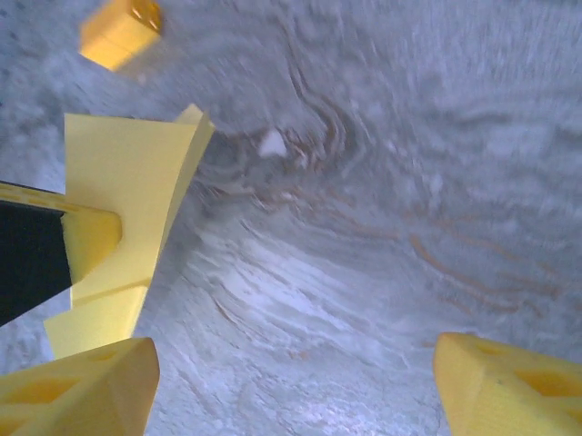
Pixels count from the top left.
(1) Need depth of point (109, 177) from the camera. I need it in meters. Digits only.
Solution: 0.182
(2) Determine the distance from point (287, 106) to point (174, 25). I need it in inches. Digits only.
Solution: 6.4
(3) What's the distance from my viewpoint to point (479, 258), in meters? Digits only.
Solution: 0.153
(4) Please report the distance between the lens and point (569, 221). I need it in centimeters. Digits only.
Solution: 13.8
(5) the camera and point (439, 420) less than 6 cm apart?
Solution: No
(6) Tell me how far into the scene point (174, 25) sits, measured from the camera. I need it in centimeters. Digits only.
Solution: 30.8
